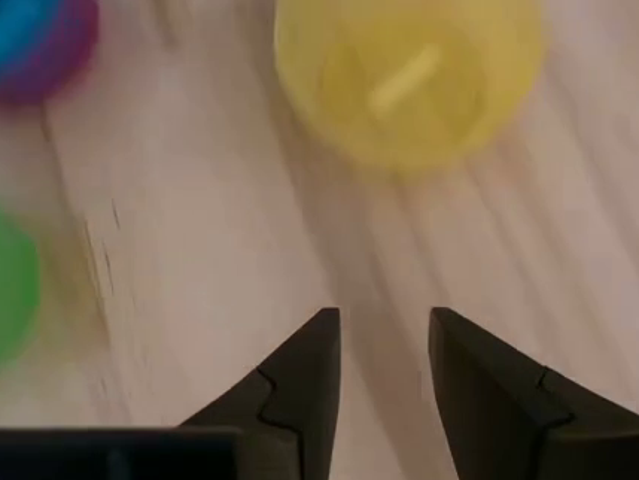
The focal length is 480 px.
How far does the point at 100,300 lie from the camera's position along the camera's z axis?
25.5cm

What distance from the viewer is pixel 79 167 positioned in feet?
0.890

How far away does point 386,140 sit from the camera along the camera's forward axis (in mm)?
256

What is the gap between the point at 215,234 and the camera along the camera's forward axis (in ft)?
0.839

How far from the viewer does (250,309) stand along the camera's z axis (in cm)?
24.6

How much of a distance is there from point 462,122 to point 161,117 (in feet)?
0.541

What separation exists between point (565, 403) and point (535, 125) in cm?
22.1

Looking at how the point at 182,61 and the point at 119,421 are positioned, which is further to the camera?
the point at 182,61

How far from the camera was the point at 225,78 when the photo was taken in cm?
27.3

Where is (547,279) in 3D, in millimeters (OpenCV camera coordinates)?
(114, 20, 234)

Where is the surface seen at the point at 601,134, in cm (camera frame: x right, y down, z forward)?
(14.9, -5.6, 24.5)

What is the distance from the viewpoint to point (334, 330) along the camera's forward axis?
0.300 ft

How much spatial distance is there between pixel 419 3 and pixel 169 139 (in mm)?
160

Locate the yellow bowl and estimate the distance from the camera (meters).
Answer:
(404, 61), 0.263 meters

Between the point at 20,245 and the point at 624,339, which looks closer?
the point at 624,339

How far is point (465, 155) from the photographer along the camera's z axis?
250 mm

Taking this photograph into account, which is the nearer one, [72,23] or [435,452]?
[435,452]

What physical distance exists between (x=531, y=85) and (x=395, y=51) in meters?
0.076
